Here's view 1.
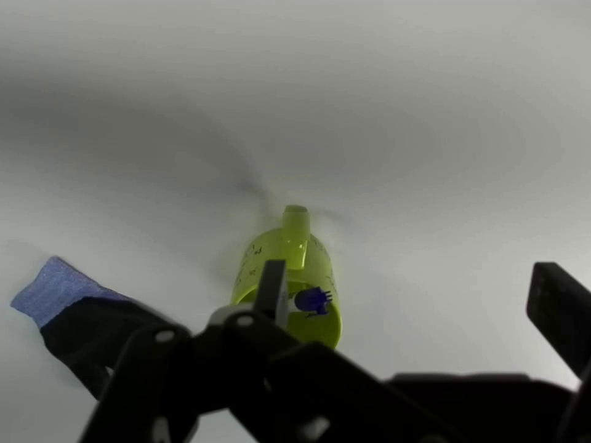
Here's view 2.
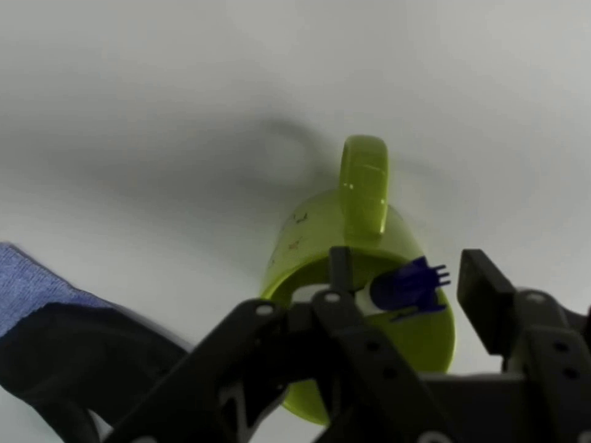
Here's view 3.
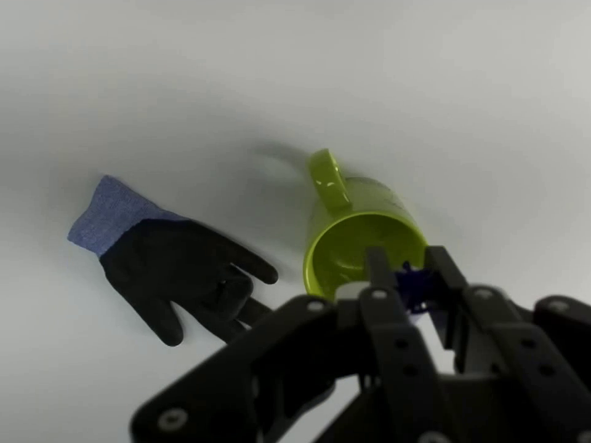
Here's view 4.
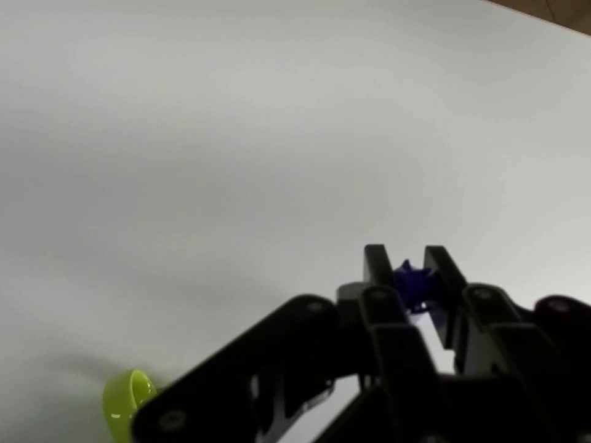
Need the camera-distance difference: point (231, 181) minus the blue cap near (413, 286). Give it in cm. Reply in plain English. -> About 19.8 cm further away.
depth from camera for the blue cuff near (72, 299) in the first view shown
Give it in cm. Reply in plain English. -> I'd say 41.7 cm.
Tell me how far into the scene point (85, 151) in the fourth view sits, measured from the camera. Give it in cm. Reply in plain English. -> Maybe 32.6 cm.
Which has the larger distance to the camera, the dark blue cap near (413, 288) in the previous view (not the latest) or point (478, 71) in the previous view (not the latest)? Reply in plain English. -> Point (478, 71) in the previous view (not the latest) is further.
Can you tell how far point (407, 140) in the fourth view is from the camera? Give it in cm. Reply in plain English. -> That's 38.1 cm.
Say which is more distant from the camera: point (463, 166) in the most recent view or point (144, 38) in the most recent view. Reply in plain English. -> point (463, 166) in the most recent view
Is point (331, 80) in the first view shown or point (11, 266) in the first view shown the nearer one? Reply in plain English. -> Looks like point (331, 80) in the first view shown.
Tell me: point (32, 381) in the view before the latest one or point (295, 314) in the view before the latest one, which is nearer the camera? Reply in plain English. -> Point (295, 314) in the view before the latest one sits closer.
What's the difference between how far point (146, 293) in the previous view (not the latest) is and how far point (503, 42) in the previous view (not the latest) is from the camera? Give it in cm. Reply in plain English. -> Point (146, 293) in the previous view (not the latest) is farther by 6.3 cm.
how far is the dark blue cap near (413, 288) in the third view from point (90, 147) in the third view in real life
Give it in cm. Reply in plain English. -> Roughly 30.6 cm in a straight line.
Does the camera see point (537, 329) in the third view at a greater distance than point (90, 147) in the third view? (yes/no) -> no
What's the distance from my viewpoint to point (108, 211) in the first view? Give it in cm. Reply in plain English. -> Roughly 39.6 cm from the viewpoint.
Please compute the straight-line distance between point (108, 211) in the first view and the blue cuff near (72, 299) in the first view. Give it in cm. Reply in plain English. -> About 8.9 cm.
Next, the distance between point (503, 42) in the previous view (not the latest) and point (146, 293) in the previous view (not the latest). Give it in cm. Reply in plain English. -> Roughly 34.7 cm in a straight line.
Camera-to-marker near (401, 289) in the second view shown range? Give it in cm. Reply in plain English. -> Maybe 16.3 cm.
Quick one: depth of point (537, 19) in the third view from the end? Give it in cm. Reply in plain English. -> 22.3 cm.
